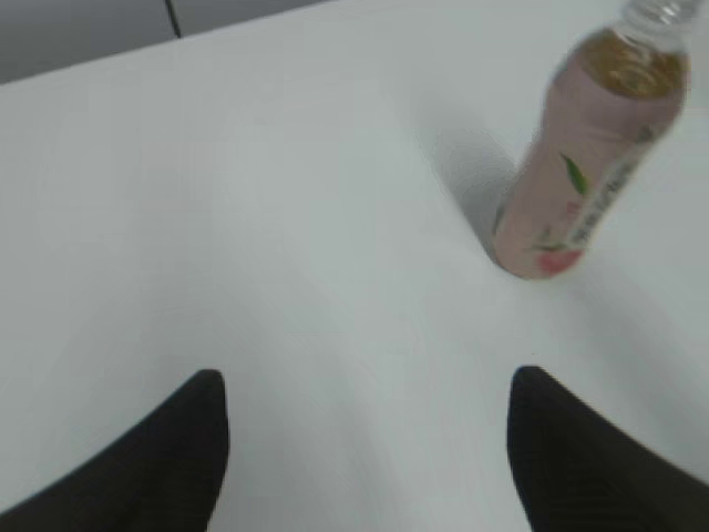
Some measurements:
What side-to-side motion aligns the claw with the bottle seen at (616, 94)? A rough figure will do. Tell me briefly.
Looks like 5 inches right.

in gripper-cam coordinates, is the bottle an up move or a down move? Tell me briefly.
Go up.

